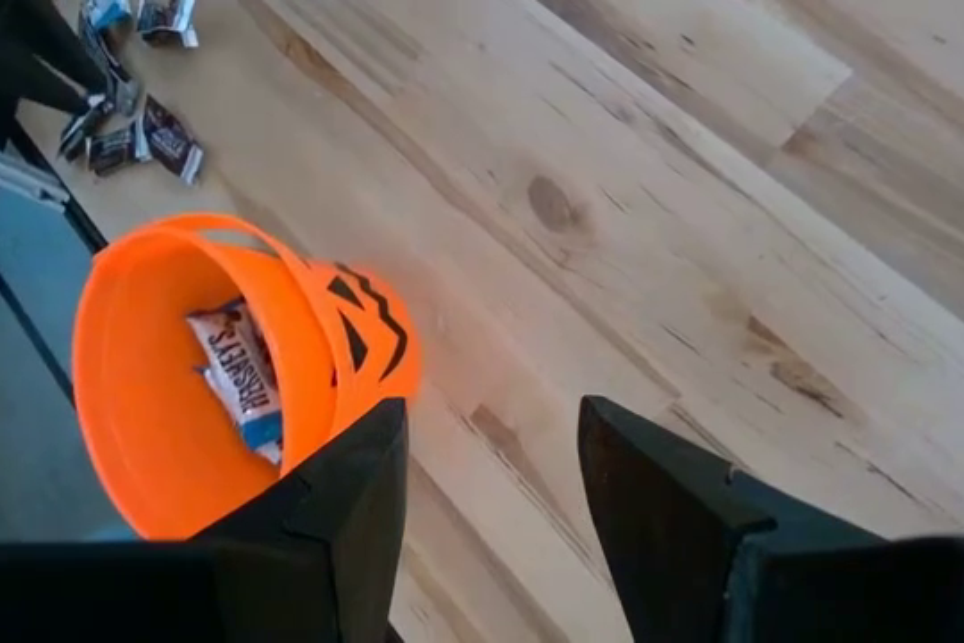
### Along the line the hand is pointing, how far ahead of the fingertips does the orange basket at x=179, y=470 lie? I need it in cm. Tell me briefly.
Approximately 15.6 cm.

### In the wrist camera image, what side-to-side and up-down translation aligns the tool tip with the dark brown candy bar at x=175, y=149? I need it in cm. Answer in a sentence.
Adjust 19.6 cm to the left and 2.8 cm up.

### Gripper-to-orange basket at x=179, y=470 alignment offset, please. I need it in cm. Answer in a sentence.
Slide 14.9 cm to the left and 12.1 cm down.

